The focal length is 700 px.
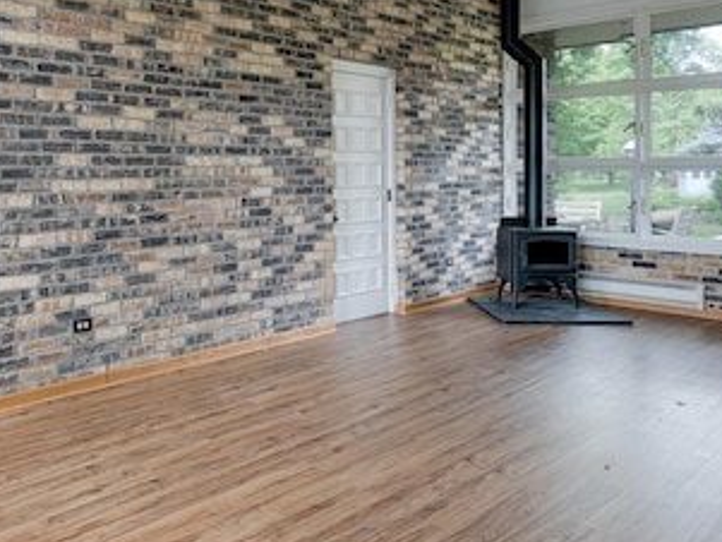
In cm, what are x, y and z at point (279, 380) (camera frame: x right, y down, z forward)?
(-51, 63, 425)

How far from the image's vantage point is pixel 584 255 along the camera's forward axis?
7105 millimetres

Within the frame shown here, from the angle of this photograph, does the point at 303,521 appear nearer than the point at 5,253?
Yes

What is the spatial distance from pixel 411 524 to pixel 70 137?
2556 millimetres

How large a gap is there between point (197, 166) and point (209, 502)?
2.27 metres

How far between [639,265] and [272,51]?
13.1 ft

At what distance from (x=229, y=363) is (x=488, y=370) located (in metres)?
1.63

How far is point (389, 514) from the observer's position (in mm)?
2715

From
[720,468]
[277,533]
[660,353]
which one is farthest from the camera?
[660,353]

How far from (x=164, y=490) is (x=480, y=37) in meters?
5.49

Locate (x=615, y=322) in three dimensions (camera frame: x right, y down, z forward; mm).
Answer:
(1992, 369, 6089)

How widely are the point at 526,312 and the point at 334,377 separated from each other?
252cm

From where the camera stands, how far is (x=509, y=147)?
24.2 feet

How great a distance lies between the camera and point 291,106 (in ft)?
16.2

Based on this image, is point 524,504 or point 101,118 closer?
point 524,504

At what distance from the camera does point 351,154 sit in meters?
5.65

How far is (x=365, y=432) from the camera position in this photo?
3492 mm

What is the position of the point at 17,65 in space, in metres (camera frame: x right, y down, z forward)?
(-1.79, -1.06, 3.31)

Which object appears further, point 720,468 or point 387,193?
point 387,193

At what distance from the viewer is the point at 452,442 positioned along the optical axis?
3.42 meters

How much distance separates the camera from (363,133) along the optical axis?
5.74 meters

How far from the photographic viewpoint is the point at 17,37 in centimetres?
328

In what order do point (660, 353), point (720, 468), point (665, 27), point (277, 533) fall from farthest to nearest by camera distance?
point (665, 27)
point (660, 353)
point (720, 468)
point (277, 533)
